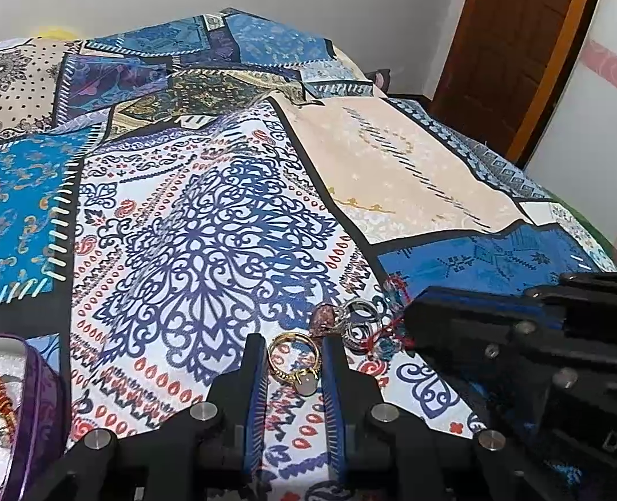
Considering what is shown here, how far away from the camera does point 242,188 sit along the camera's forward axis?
0.595 feet

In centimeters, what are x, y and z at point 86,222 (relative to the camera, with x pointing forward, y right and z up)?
(19.8, -14.6, 1.9)

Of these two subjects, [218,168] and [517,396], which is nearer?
[517,396]

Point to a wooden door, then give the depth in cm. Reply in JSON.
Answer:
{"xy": [524, 4], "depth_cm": 123.3}

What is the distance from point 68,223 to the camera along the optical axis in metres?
0.19

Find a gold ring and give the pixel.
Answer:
(290,353)

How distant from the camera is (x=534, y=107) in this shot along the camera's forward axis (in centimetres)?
96.7

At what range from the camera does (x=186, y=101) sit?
364 mm

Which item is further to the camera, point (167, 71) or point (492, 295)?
point (167, 71)

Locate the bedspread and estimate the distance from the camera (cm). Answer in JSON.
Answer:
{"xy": [210, 231], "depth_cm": 15.8}

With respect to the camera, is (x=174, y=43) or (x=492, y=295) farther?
(x=174, y=43)

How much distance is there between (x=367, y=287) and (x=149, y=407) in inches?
4.02

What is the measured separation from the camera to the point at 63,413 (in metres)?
0.12

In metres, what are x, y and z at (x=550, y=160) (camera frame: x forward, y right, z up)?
(1.000, 0.857, 0.322)

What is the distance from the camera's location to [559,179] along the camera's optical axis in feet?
3.21

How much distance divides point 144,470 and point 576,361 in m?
0.11

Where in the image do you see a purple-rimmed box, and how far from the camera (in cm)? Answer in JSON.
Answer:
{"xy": [31, 420], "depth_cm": 9.1}

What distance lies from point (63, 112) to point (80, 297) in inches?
16.11

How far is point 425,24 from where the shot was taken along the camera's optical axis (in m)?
1.70

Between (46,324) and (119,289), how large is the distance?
0.162ft

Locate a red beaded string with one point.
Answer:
(389, 329)

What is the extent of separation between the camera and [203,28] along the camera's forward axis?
2.094 feet
